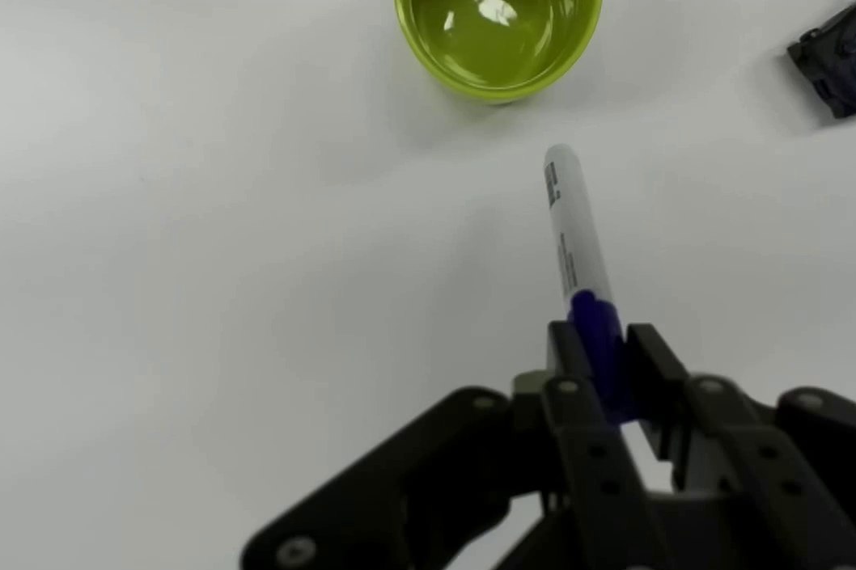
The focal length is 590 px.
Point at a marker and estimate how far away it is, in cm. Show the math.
Pixel: (581, 263)
Opposite edges: (563, 289), (608, 278)
Apparent size = √((608 - 563)² + (289 - 278)²) = 46 px
Real size ≈ 1.5 cm
Depth = focal length · real size / apparent size = 590 · 1.5 / 46 = 19.2 cm
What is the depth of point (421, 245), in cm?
36.0
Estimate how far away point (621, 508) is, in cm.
8.4
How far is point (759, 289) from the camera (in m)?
0.381
